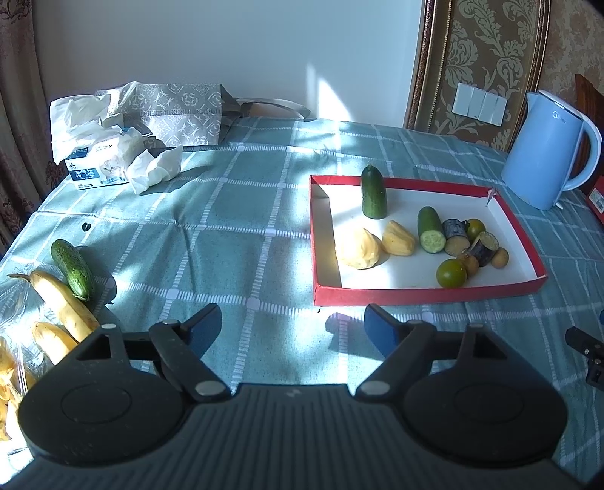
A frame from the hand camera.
Operator: how far away is the red-walled white tray seen at x=427, y=294 from the patterned bag seen at x=177, y=113
(in centimeters)
Robot: 50.4
Operator: Which is nearest the camera out of the red-walled white tray seen at x=427, y=294 and the patterned bag seen at x=177, y=113?
Robot: red-walled white tray
Operator: Please tell me whether the surface at x=476, y=174 or the whole cucumber seen at x=73, y=270 is farther from the camera.
Robot: surface at x=476, y=174
Operator: Compute the depth difference, the surface at x=430, y=140 minus the surface at x=416, y=420. (in centimeters)
Robot: 53.0
Operator: Depth of the surface at x=431, y=342 from the viewer? (in centimeters)
Robot: 8.1
Operator: Determine whether the surface at x=518, y=131 or the surface at x=73, y=99 is closer to the camera.
Robot: surface at x=73, y=99
Operator: Can you tell how far the surface at x=223, y=199 is from the camera? (in centimeters)
Robot: 38.4
